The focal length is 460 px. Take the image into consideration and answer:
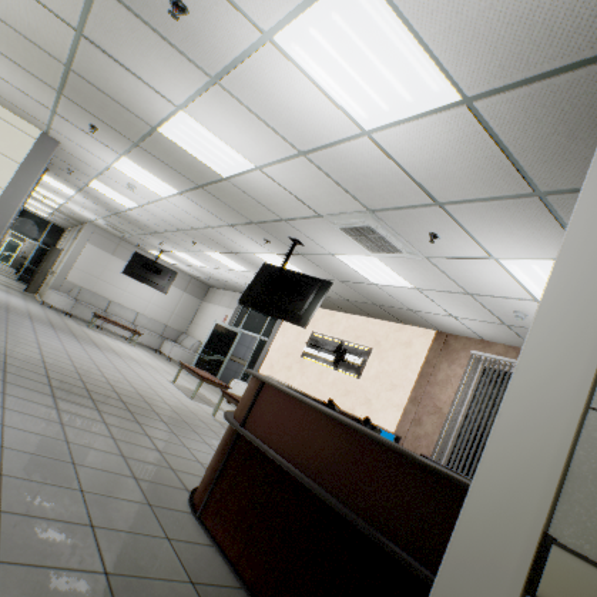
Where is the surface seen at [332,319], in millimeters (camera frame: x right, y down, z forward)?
(954, 559, 11707)

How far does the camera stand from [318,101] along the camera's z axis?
3.57 metres

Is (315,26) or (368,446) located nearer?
(368,446)

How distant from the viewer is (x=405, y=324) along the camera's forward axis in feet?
31.2

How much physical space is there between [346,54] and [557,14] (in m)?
1.30

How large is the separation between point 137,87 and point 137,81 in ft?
0.42

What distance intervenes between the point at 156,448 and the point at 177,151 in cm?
366

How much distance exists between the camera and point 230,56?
3589 millimetres

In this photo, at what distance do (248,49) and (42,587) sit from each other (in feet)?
11.3

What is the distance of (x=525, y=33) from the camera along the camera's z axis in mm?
2168

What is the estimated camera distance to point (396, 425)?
8433mm

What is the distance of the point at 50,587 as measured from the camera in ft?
7.14

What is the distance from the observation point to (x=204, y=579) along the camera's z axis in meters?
2.79

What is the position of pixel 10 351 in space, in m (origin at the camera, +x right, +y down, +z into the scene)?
(-3.99, 0.75, 6.90)

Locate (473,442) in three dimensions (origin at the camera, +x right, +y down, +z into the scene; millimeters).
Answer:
(2946, 2397, 7256)

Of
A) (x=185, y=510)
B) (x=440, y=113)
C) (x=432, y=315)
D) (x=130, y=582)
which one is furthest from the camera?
(x=432, y=315)

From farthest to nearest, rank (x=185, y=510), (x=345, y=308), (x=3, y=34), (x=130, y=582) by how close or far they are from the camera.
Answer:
(x=345, y=308), (x=3, y=34), (x=185, y=510), (x=130, y=582)

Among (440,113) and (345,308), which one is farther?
(345,308)

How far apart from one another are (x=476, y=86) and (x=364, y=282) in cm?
541

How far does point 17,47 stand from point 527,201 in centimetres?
560

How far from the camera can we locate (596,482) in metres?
1.31

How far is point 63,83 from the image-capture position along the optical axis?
5.81 metres

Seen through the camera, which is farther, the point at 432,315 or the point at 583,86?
the point at 432,315
